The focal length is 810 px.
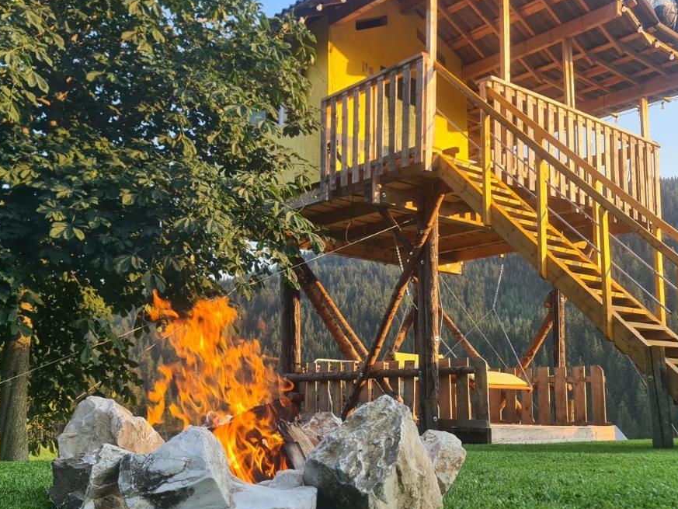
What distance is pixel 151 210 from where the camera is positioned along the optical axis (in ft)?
25.7

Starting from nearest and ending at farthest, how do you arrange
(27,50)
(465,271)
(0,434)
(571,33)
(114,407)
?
1. (114,407)
2. (27,50)
3. (0,434)
4. (571,33)
5. (465,271)

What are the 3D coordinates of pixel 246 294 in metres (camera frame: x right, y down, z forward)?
(-1.02, 0.44, 8.87)

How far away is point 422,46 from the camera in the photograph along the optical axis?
1397cm

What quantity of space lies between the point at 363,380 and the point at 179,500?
798 centimetres

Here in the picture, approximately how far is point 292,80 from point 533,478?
251 inches

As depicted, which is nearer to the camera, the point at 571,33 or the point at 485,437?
the point at 485,437

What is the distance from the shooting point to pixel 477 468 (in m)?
6.28

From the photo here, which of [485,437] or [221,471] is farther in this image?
[485,437]

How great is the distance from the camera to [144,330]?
10074 millimetres

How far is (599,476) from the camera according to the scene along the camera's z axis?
5.56 metres

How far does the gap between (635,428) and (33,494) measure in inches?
1124

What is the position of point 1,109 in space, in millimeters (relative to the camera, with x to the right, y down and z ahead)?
(-3157, -1352, 7429)

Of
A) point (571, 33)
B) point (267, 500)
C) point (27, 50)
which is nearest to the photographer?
point (267, 500)

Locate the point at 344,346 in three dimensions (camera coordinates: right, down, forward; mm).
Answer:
(87, 1524, 13534)

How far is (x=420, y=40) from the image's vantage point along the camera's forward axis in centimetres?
1405

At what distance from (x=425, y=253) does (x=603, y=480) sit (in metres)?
6.12

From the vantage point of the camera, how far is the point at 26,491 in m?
5.18

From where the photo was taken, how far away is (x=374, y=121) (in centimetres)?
1111

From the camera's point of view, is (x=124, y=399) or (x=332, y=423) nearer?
(x=332, y=423)

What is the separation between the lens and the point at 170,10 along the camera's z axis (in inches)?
381

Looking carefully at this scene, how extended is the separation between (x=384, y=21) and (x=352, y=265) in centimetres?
3339

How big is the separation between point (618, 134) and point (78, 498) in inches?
423
